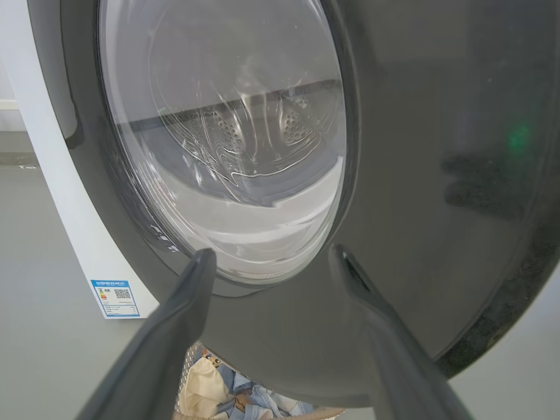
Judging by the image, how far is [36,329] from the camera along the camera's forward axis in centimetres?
56.4

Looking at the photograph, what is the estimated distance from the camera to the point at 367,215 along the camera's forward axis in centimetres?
14.4

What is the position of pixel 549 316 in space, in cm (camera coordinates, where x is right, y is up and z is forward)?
(67.1, -26.6, 69.3)

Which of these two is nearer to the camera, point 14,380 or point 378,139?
point 378,139

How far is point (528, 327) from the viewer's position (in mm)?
660

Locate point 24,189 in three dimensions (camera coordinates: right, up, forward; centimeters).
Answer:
(-90.8, 7.1, 99.9)

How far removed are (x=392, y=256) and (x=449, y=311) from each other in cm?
3.3

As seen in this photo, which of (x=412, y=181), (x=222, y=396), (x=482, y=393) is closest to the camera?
(x=412, y=181)

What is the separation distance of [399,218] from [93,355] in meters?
0.63

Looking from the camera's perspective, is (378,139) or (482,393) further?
(482,393)

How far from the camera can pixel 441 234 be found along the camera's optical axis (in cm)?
12.1

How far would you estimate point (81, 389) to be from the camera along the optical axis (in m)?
0.48

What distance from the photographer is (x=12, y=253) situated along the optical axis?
73.6 centimetres

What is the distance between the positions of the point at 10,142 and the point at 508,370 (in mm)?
1831

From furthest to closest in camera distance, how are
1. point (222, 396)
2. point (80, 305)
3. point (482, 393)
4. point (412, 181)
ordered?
point (80, 305) > point (482, 393) > point (222, 396) > point (412, 181)

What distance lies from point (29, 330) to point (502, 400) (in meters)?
0.92

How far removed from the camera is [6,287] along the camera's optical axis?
644 millimetres

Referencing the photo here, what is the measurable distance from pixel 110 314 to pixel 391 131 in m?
0.63

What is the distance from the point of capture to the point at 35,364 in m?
0.51

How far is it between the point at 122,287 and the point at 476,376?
0.70 meters

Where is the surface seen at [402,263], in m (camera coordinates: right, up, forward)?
(0.059, -0.026, 0.138)

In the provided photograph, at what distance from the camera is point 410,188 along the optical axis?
0.13 m

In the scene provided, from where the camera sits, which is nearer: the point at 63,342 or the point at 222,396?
the point at 222,396
